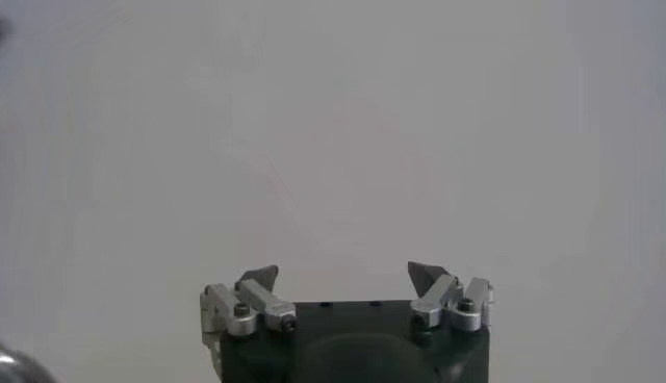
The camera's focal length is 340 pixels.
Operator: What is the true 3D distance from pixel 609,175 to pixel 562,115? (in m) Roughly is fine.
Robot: Close to 0.08 m.
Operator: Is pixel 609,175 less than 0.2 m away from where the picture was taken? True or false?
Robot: False.
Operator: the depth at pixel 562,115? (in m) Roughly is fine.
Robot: Looks like 0.39 m.
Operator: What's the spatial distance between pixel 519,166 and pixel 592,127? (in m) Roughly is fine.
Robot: It comes to 0.10 m.
